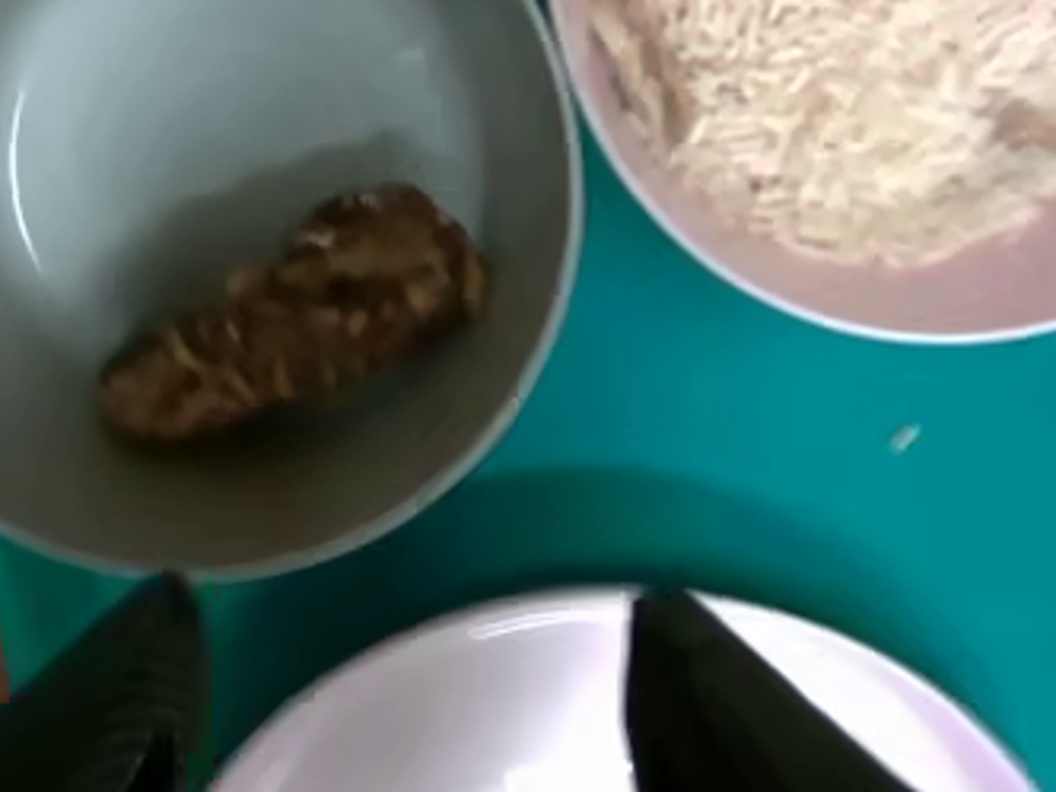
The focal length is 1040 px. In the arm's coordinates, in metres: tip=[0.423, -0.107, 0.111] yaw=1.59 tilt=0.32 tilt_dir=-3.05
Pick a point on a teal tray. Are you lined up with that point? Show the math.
Teal tray: pixel (1048, 555)
Spot straight below the gripper: (424, 403)
Error right in the picture ≈ 0.126 m
Error up in the picture ≈ -0.039 m
Picture right, in the arm's axes = (cos(yaw), sin(yaw)) = (cos(1.59), sin(1.59)) = (-0.019, 1.000)
Picture up, in the arm's axes = (-sin(yaw), cos(yaw)) = (-1.000, -0.019)
Move = error right · picture right + error up · picture up = 0.126 · (-0.019, 1.000) + (-0.039) · (-1.000, -0.019) = (0.037, 0.127) m
Target = tip + move = (0.423, -0.107) + (0.037, 0.127) = (0.460, 0.020) m
Distance to move = √(0.037² + 0.127²) = 0.132 m
Lined up (within 0.02 m)? 0.132 ≥ 0.02, so no
